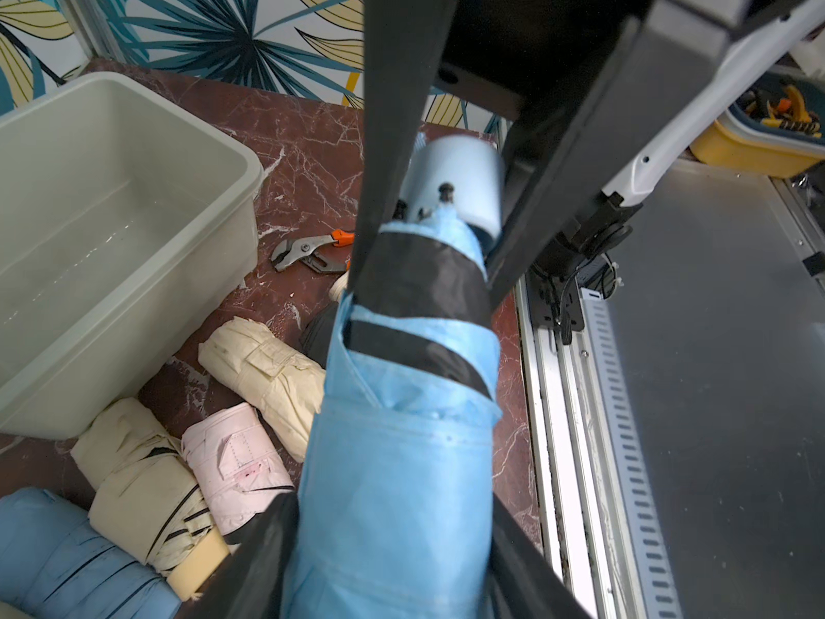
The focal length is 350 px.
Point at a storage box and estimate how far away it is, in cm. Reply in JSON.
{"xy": [257, 177], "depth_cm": 32.1}
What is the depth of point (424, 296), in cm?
7.4
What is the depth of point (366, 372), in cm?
7.4
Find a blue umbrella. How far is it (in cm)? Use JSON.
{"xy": [397, 455], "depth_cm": 6.8}
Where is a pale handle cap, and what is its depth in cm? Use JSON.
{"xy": [461, 182], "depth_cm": 8.6}
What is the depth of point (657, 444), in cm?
41.0
